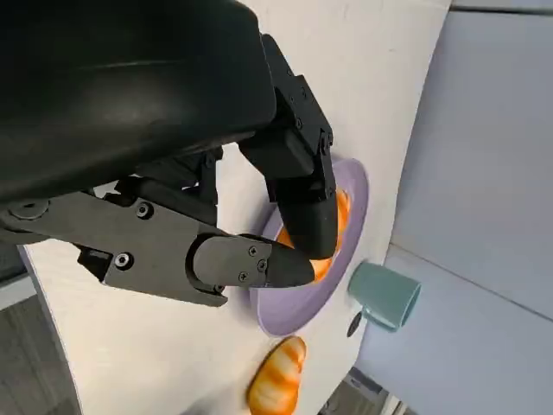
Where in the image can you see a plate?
column 298, row 316

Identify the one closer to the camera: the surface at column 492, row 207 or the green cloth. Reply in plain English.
The camera can't see the green cloth from here.

